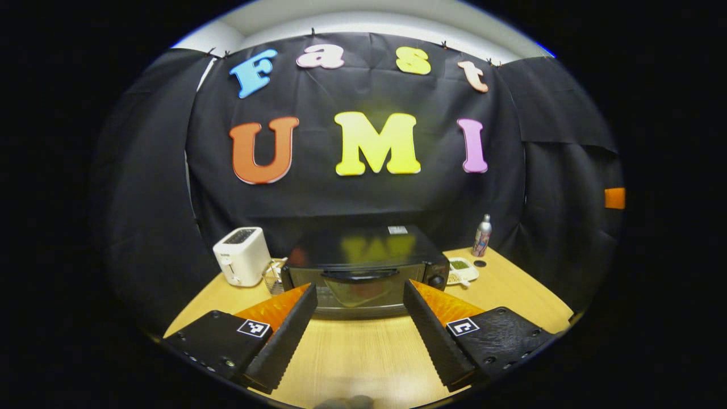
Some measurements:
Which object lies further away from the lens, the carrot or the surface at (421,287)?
Not found.
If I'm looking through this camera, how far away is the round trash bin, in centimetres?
Not in the image.
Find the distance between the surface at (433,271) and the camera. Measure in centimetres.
29.8
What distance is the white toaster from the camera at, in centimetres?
40.9
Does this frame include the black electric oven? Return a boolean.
True
